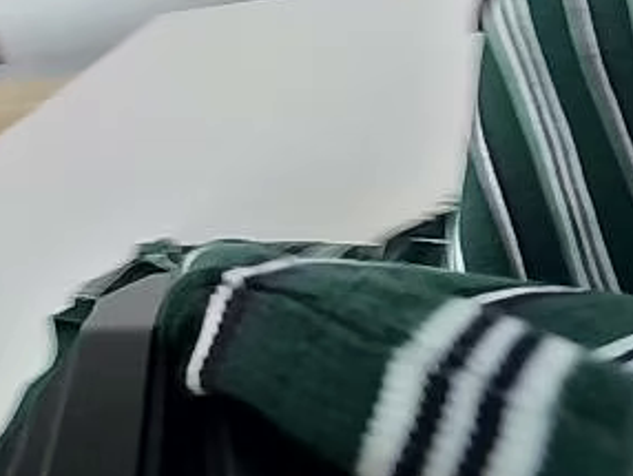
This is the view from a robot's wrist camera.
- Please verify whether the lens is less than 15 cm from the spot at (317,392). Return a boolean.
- True
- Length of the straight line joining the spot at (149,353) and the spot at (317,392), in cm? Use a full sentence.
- The spot at (149,353) and the spot at (317,392) sit about 2 cm from each other.
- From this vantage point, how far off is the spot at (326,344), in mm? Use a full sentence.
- The camera sees the spot at (326,344) at a depth of 68 mm.
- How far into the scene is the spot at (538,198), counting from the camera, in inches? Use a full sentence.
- In camera coordinates, the spot at (538,198) has a depth of 7 in.
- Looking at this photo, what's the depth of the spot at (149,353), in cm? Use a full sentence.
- Seen from the camera, the spot at (149,353) lies at a depth of 7 cm.
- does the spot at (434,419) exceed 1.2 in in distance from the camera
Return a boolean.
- True
